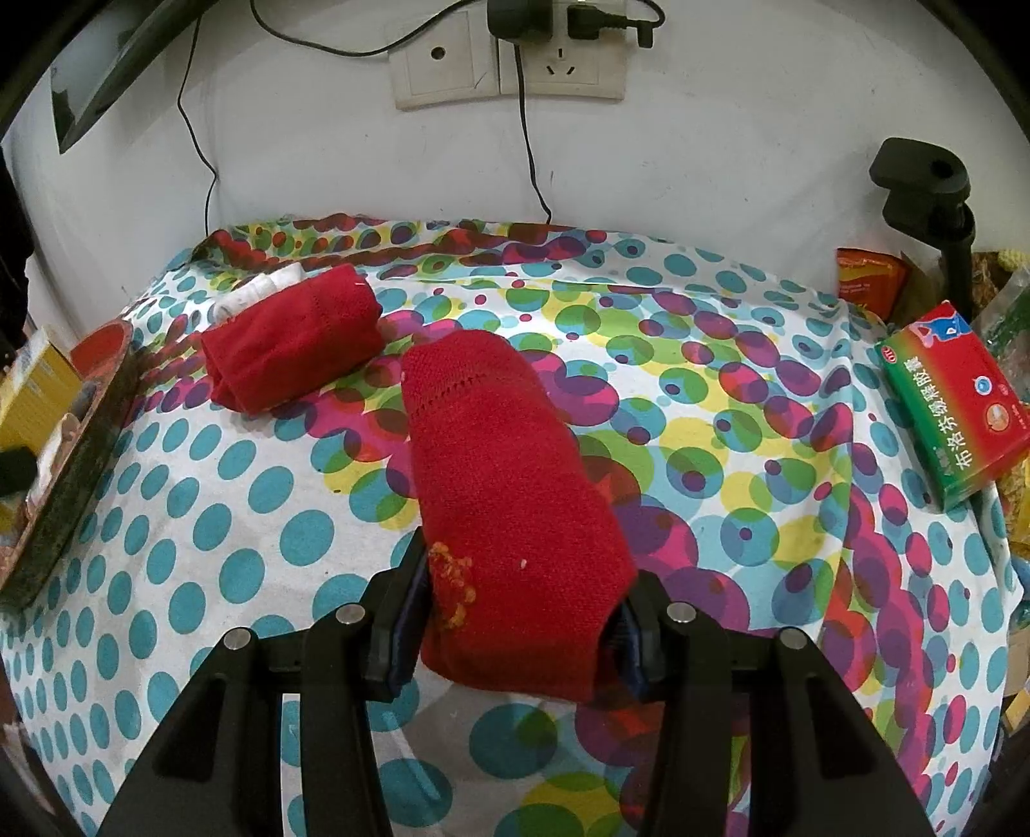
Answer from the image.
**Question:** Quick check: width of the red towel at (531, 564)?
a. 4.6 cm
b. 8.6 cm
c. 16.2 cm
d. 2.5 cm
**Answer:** a

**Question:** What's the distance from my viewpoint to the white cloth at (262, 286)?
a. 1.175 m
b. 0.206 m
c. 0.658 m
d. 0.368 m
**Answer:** b

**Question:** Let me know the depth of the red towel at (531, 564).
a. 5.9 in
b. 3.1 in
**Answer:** b

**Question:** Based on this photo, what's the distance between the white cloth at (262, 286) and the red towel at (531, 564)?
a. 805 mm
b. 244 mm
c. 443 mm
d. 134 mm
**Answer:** b

